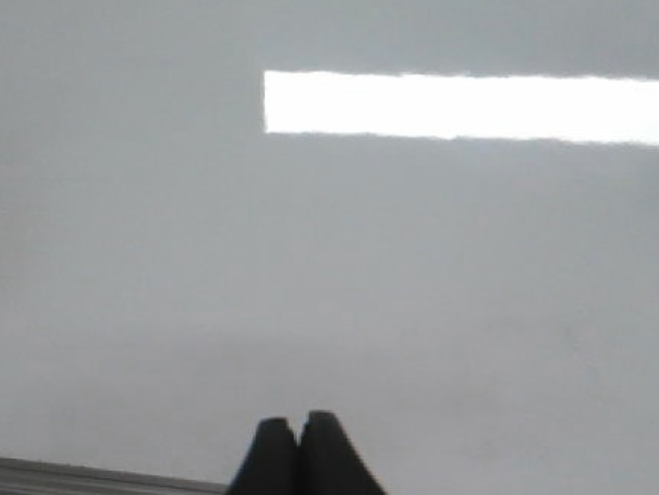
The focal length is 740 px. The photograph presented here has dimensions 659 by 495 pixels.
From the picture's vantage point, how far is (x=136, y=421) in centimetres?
21.5

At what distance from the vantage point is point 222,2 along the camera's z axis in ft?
0.835

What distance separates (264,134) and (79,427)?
10.5 centimetres

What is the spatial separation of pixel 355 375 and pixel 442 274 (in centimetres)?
3.9

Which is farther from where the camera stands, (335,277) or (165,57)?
(165,57)

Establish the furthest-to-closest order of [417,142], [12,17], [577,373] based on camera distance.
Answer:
[12,17], [417,142], [577,373]

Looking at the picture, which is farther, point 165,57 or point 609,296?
point 165,57

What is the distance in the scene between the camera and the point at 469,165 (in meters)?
0.228

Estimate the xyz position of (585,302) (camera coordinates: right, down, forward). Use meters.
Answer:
(0.072, 0.016, 0.214)

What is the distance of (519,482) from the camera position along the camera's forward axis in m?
0.203

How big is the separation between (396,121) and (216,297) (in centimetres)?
7.8

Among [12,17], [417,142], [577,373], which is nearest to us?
[577,373]

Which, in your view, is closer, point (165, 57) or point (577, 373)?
point (577, 373)

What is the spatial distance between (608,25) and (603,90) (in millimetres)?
23

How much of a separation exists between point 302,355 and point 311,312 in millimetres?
13

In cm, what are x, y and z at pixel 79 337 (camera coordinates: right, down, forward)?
(-7.6, 2.7, 22.3)

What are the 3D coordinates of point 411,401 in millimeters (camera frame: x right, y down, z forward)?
(23, 44, 211)

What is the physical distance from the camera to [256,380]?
21.6cm

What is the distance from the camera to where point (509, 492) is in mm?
203

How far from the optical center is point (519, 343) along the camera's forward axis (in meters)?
0.213

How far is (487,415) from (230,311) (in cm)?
8.0

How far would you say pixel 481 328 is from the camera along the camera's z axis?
0.215 m

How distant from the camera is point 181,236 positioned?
230 mm
